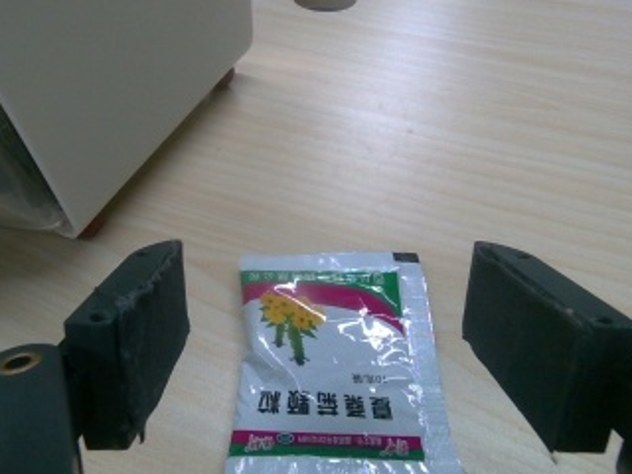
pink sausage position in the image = Not found.
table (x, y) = (508, 127)
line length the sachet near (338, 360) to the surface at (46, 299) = 4 inches.
